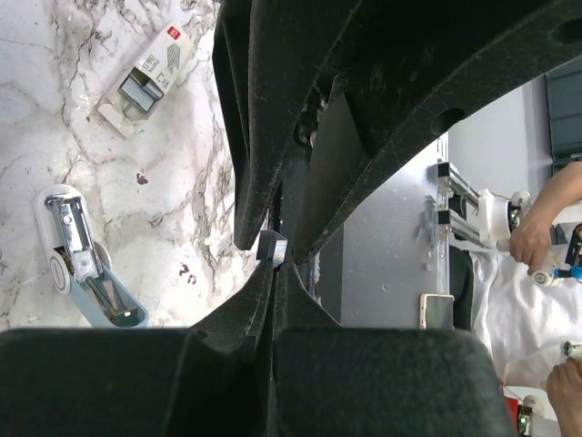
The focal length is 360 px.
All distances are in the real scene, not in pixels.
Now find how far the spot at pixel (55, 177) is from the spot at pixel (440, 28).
The distance is about 0.235 meters.

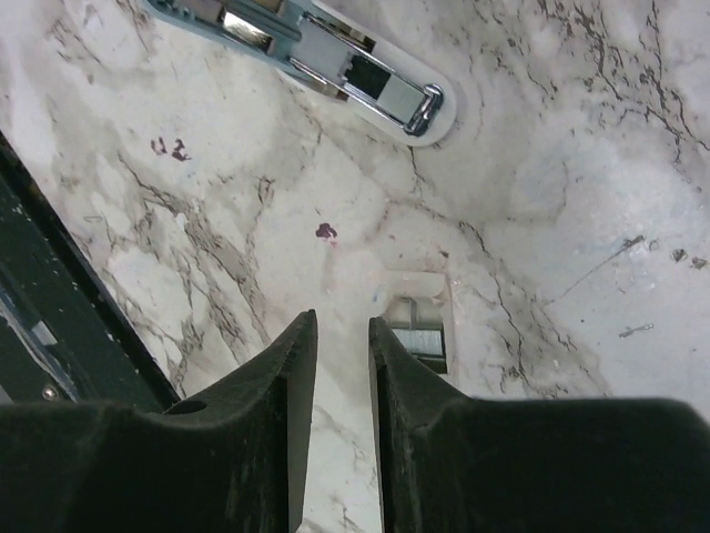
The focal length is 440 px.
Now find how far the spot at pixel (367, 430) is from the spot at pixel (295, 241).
The distance is about 0.107 meters.

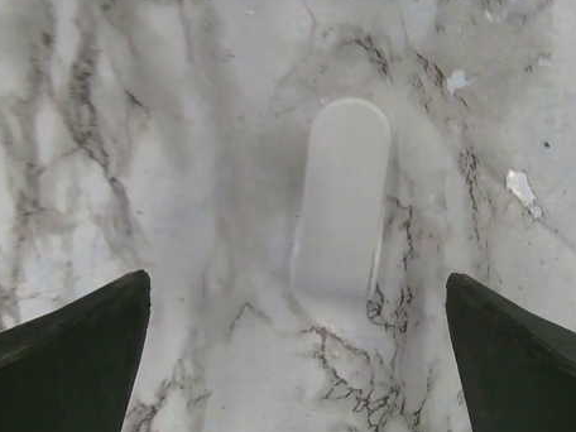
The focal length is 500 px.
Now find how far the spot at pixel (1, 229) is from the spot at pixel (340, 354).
The distance is about 0.138 meters.

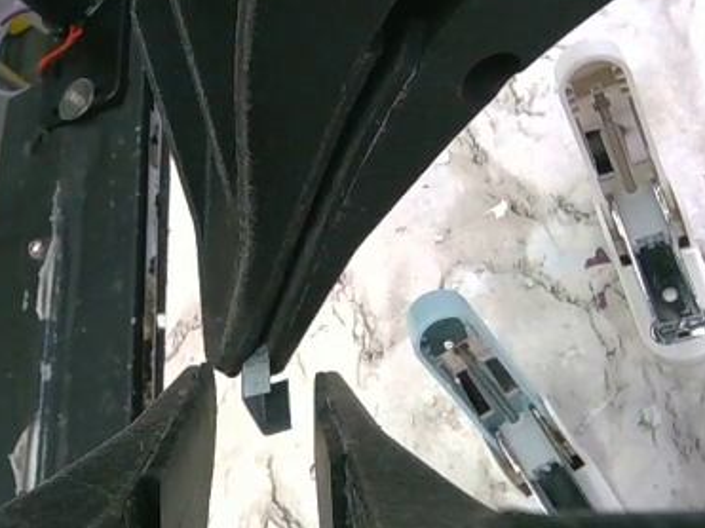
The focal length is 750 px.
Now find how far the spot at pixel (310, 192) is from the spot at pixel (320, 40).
The distance is about 0.029 meters.

